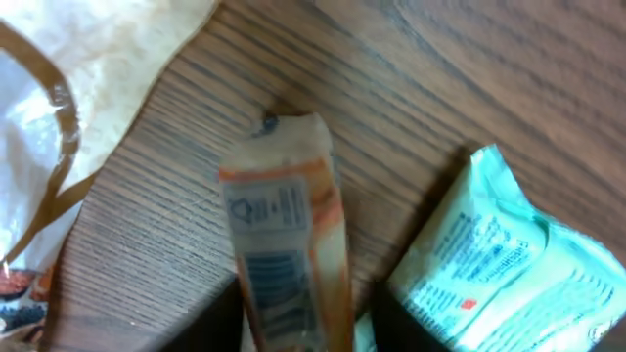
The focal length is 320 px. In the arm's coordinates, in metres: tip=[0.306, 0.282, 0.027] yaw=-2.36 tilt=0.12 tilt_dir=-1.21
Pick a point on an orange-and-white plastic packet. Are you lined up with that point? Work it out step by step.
Orange-and-white plastic packet: pixel (279, 181)
Spot straight below the gripper: (309, 291)
Gap right in the image ≈ -0.008 m
Gap up in the image ≈ 0.040 m
Image right, in the arm's axes = (cos(yaw), sin(yaw)) = (cos(-2.36), sin(-2.36)) = (-0.710, -0.704)
Image up, in the arm's axes = (-sin(yaw), cos(yaw)) = (0.704, -0.710)
Move = gap right * image right + gap up * image up = -0.008 * (-0.710, -0.704) + 0.040 * (0.704, -0.710) = (0.034, -0.023) m
New position = tip + move = (0.306, 0.282) + (0.034, -0.023) = (0.340, 0.259) m
Distance to move = sqrt(0.034^2 + (-0.023)^2) = 0.041 m
Lined up (within 0.02 m)? 0.041 >= 0.02, so no
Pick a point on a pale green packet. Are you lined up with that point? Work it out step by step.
Pale green packet: pixel (507, 283)
Spot straight below the gripper: (309, 291)
Gap right in the image ≈ 0.066 m
Gap up in the image ≈ -0.003 m
Image right, in the arm's axes = (cos(yaw), sin(yaw)) = (cos(-2.36), sin(-2.36)) = (-0.710, -0.704)
Image up, in the arm's axes = (-sin(yaw), cos(yaw)) = (0.704, -0.710)
Move = gap right * image right + gap up * image up = 0.066 * (-0.710, -0.704) + (-0.003) * (0.704, -0.710) = (-0.049, -0.044) m
New position = tip + move = (0.306, 0.282) + (-0.049, -0.044) = (0.257, 0.238) m
Distance to move = sqrt((-0.049)^2 + (-0.044)^2) = 0.066 m
Lined up (within 0.02 m)? 0.066 >= 0.02, so no
